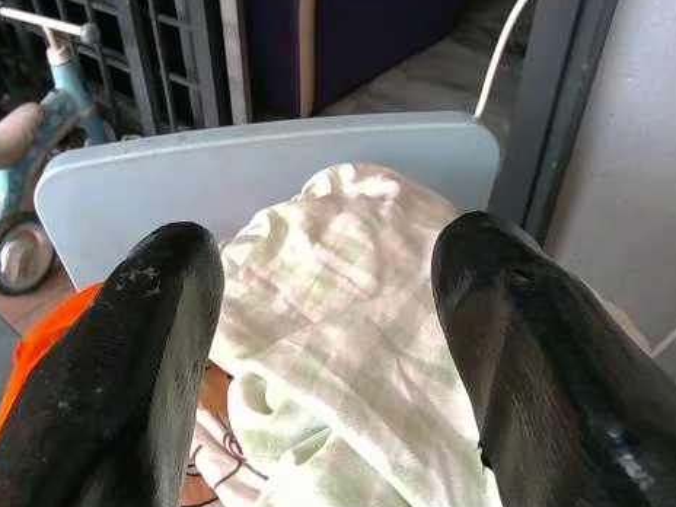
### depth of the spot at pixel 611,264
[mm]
From the viewpoint of this photo, the spot at pixel 611,264 is 883mm away.

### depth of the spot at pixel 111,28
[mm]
From the viewpoint of this photo, the spot at pixel 111,28 is 1208mm away.

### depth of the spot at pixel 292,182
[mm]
From the viewpoint of this photo, the spot at pixel 292,182 is 443mm away.

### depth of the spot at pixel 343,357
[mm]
From the viewpoint of this photo, the spot at pixel 343,357 is 219mm away.

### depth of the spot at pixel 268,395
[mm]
From the viewpoint of this photo, the spot at pixel 268,395 is 213mm away.

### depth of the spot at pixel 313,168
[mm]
From the viewpoint of this photo, the spot at pixel 313,168 is 441mm away.

